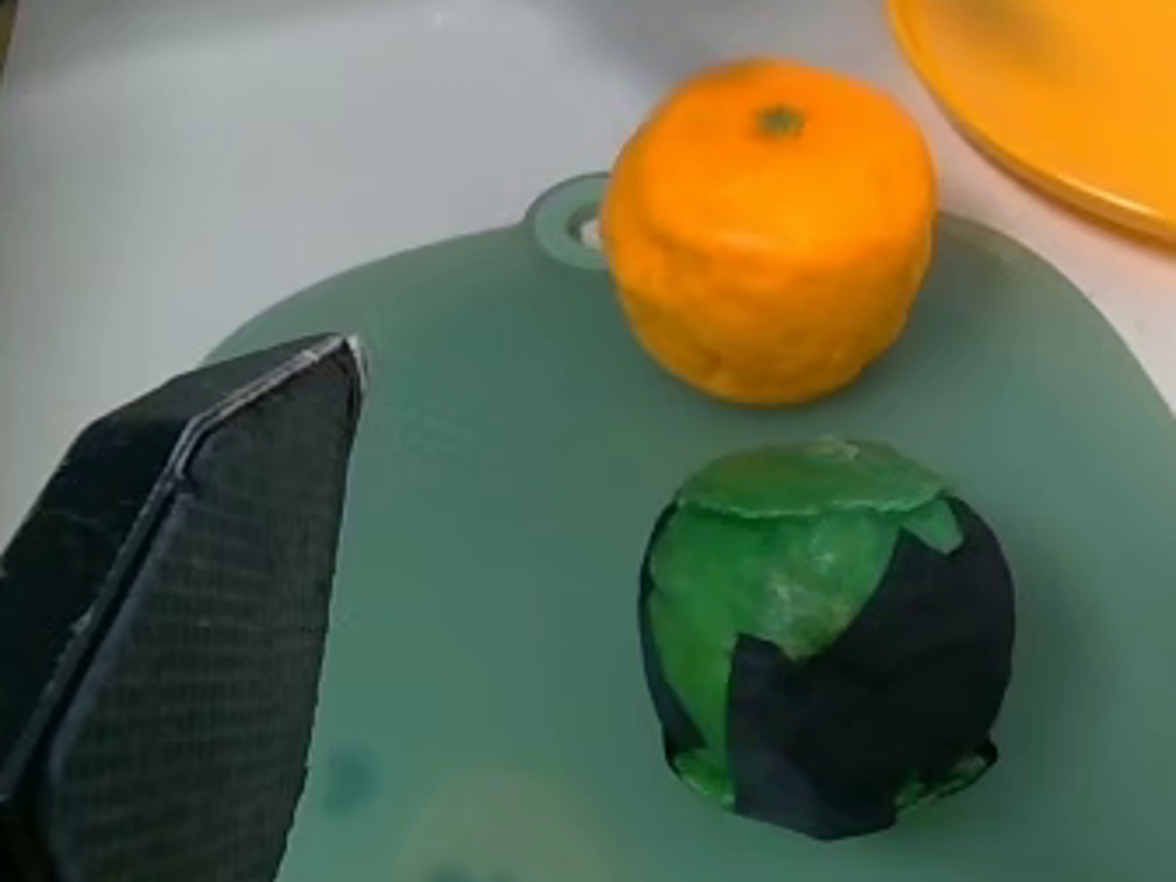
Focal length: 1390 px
How wide do my fingers need to spread to hold the dark green knobbly ball (cm)? Answer in JSON.
Answer: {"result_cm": 6}
